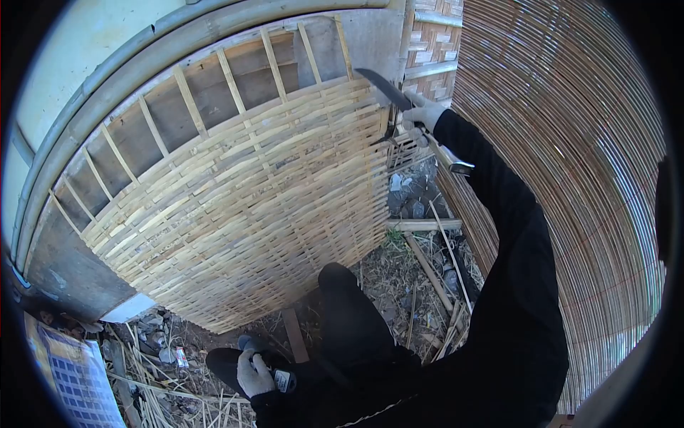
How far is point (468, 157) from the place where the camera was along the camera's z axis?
319 mm

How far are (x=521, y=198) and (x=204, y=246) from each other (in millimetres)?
739

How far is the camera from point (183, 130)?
0.405 metres

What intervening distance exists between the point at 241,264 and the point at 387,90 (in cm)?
66.3

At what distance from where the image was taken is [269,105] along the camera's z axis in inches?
17.53

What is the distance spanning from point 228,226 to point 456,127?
1.924ft

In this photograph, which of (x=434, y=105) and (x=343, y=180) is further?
(x=343, y=180)

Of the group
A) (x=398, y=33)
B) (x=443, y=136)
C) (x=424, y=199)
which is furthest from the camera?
(x=424, y=199)

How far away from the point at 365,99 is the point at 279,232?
47.8cm

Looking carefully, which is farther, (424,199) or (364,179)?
(424,199)

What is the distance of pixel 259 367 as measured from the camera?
0.398m

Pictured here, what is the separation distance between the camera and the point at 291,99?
1.530 ft

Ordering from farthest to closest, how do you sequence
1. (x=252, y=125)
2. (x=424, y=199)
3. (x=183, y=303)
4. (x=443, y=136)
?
(x=424, y=199), (x=183, y=303), (x=252, y=125), (x=443, y=136)

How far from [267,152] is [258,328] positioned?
31.51 inches

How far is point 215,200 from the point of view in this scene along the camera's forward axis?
489mm

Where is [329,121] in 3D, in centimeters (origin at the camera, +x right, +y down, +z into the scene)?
(-2.6, -23.8, 55.3)

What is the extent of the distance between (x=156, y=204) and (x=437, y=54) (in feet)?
3.873

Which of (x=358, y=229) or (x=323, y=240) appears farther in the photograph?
(x=358, y=229)

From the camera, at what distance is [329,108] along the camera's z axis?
0.532 m

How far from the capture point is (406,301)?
3.146 feet

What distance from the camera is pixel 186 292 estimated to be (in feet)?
1.925

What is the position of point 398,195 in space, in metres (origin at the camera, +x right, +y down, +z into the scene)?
(0.329, -0.086, 1.179)

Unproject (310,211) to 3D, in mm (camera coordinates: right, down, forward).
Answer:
(-89, 2, 693)
